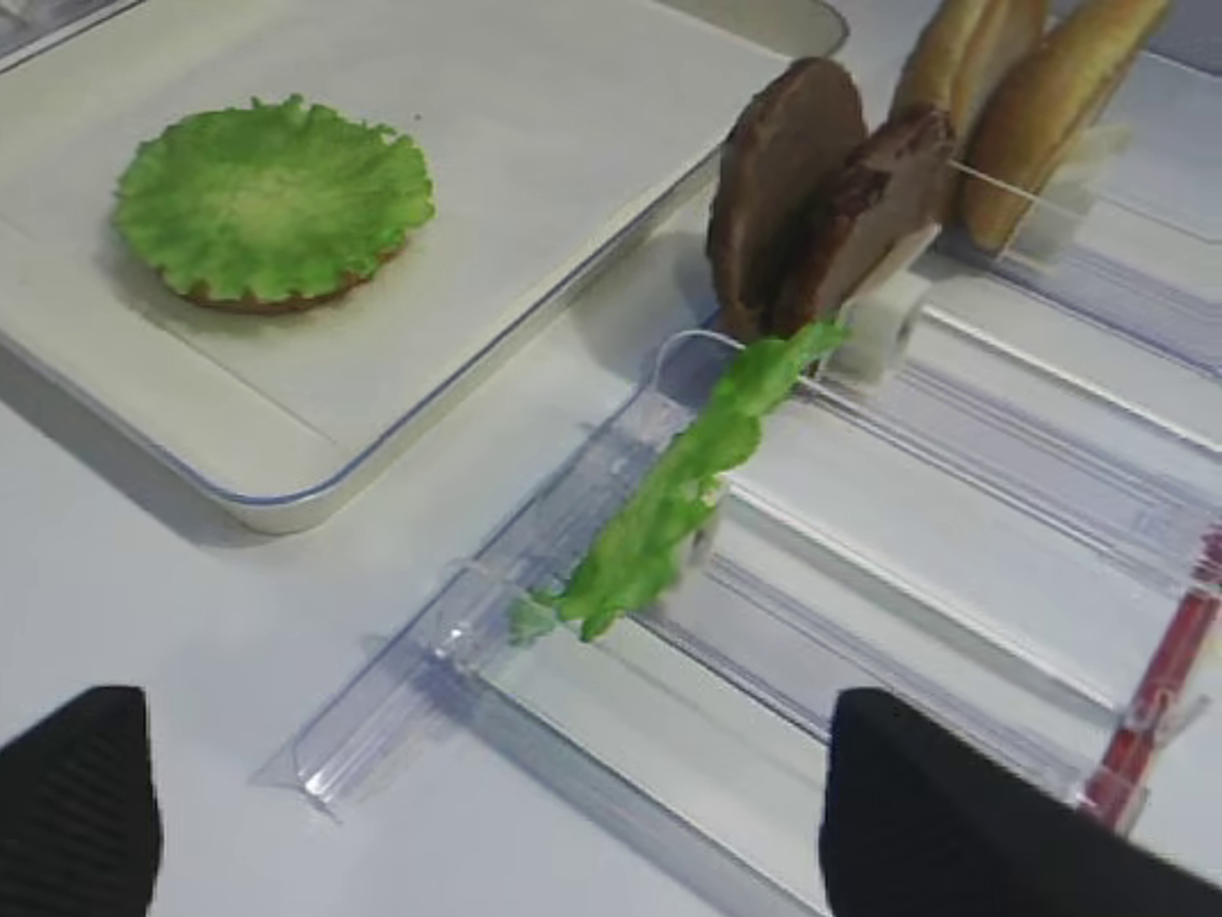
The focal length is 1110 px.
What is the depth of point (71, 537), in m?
0.35
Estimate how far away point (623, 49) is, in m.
0.51
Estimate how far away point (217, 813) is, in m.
0.29
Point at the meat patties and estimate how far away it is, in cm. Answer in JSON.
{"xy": [824, 192], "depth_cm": 32.8}
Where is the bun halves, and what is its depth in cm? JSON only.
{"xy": [1029, 78], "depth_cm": 37.4}
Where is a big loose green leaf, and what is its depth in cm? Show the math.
Position in the image: (675, 489)
Edge pixels: (568, 625), (838, 319)
Span in pixels = √((838 - 568)² + (625 - 319)²) = 408 px
True span ≈ 9.5 cm
Depth = focal length × true span / span in pixels = 1110 × 9.5 / 408 = 25.8 cm
